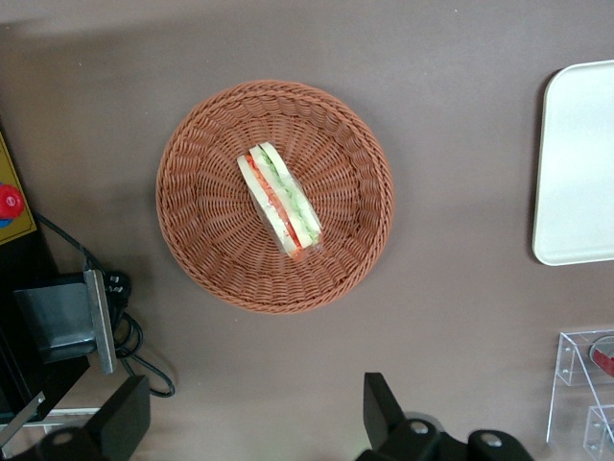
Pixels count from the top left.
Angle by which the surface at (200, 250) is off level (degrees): 59
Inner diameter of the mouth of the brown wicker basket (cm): 27
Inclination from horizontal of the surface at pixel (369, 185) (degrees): 65
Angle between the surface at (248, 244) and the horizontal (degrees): 4
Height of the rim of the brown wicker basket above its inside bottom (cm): 4
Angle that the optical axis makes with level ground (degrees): 74
